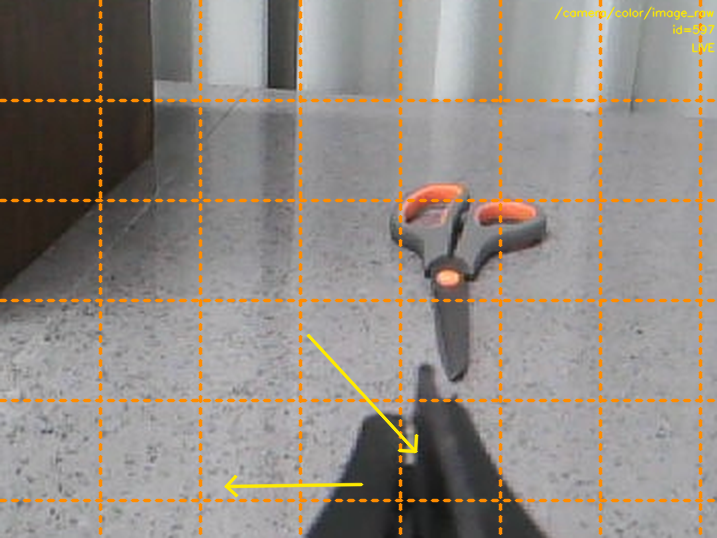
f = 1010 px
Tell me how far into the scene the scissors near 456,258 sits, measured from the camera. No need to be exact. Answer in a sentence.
The camera is 0.46 m from the scissors near 456,258.
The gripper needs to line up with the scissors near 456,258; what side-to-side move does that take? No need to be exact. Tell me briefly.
Maybe 0.02 m right.
